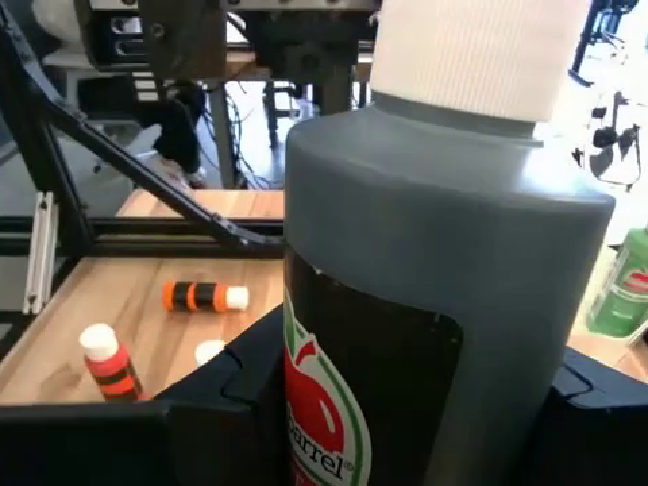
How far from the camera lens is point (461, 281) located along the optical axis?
1.92 inches

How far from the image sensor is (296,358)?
65 mm

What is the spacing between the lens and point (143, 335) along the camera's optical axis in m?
0.520

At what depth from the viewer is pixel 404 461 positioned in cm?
6.1

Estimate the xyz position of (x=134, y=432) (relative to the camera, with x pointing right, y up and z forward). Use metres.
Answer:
(-0.015, -0.015, 0.036)

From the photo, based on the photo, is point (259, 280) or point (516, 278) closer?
point (516, 278)

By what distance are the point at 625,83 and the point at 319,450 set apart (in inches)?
177.21

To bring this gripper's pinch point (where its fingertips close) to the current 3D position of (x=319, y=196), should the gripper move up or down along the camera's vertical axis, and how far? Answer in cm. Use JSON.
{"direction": "up", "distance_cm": 2.3}

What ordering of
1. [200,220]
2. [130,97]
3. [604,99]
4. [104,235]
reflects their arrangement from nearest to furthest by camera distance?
[200,220]
[104,235]
[130,97]
[604,99]

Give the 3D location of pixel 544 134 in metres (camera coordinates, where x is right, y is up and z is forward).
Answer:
(0.029, 0.014, 0.055)

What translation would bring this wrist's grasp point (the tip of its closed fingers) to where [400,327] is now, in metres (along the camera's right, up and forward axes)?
(-0.007, 0.007, -0.056)

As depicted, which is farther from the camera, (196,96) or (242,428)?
(196,96)

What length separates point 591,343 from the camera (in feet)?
1.350

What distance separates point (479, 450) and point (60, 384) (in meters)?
0.518

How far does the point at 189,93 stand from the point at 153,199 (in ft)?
3.553

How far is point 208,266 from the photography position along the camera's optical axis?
0.620 metres

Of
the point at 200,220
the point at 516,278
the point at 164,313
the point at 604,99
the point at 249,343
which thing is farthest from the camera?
the point at 604,99

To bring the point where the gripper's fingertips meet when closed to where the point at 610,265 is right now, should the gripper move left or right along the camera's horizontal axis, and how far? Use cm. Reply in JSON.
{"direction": "right", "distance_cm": 30.9}

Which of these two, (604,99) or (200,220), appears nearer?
(200,220)

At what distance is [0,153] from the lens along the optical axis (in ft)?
9.096

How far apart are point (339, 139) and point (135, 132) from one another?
6.721 ft

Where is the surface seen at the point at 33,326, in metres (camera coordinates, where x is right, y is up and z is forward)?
(-0.346, -0.099, 0.537)

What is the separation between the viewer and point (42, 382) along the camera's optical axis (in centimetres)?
47.1

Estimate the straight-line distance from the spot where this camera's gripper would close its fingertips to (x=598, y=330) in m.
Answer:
0.469

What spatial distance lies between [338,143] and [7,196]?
2.836 metres

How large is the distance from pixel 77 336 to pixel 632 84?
4360mm

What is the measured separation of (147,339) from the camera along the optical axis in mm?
516
